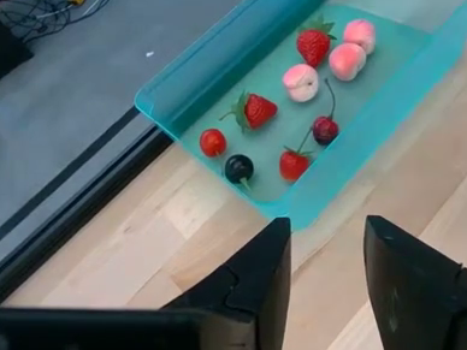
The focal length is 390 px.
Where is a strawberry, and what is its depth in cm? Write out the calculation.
Position in the image: (253, 110)
Edges: (234, 104), (267, 121)
Apparent size = √((267 − 234)² + (121 − 104)²) = 37 px
Physical size ≈ 3.4 cm
Depth = focal length × physical size ÷ apparent size = 390 × 3.4 ÷ 37 = 35.8 cm
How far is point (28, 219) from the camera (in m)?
1.600
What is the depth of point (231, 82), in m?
0.403
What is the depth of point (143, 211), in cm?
35.6
